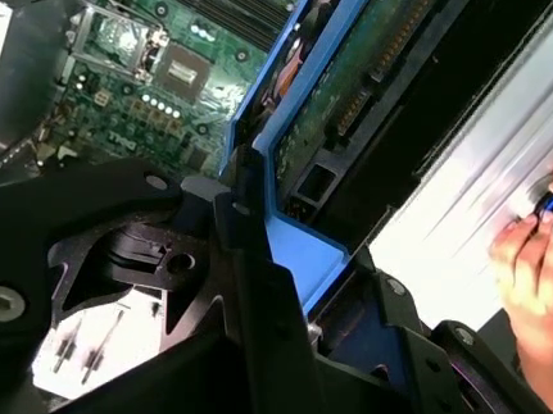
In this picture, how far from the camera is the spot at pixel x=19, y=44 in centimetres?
Roughly 32.0 centimetres
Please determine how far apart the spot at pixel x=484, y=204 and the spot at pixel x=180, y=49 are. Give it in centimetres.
Roughly 33.4 centimetres
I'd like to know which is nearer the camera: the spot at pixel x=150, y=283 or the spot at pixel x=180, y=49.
The spot at pixel x=150, y=283
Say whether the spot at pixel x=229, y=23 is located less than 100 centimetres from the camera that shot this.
Yep
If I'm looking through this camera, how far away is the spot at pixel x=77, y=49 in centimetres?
Roughly 41.3 centimetres
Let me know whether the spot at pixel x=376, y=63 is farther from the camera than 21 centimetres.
Nope
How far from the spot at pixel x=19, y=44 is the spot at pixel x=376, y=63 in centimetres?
Roughly 28.1 centimetres
